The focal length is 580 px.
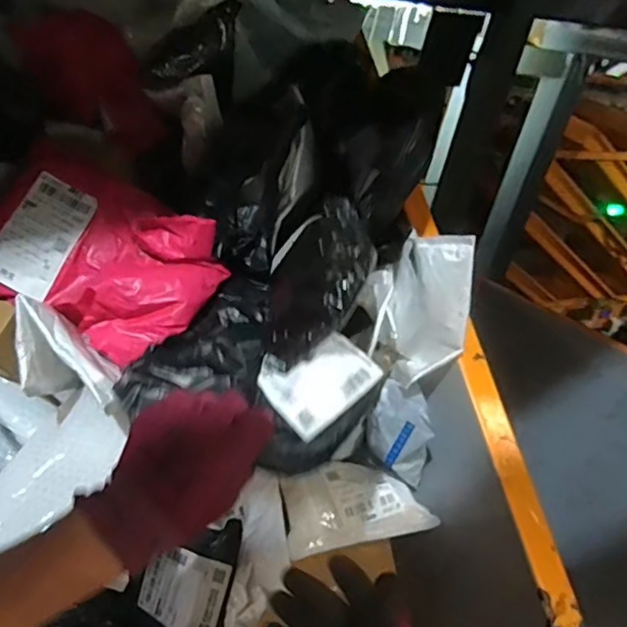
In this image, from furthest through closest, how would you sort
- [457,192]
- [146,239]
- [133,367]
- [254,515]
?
[457,192]
[254,515]
[146,239]
[133,367]

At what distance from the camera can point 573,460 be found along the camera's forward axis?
1440 millimetres

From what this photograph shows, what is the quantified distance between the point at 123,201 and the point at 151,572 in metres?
0.407

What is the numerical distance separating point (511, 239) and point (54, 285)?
99.87 inches

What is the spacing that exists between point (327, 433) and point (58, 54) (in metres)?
0.582

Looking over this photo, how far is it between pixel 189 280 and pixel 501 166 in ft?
8.257

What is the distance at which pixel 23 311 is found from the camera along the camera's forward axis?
0.481 m

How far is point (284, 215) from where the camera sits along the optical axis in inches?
26.51

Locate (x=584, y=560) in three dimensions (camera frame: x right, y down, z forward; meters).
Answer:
(0.595, 0.564, 1.400)

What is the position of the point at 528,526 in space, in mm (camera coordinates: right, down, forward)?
(203, 209, 594)

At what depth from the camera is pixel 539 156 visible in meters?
2.727

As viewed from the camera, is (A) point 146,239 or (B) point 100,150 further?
(B) point 100,150

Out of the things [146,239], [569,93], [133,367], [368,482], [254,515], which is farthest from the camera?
[569,93]

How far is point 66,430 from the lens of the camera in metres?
0.542

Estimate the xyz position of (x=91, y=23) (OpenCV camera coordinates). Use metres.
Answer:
(-0.266, -0.343, 0.667)

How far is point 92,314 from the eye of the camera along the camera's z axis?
530 millimetres

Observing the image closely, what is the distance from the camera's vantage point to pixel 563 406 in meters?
1.450

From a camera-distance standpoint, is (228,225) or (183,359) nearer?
(183,359)

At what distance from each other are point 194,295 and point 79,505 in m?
0.248

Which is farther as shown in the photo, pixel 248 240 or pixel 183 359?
pixel 248 240

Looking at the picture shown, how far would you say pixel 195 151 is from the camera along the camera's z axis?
2.033 feet

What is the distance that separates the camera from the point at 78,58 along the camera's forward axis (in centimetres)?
68.7

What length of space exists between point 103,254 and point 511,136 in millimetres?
2468
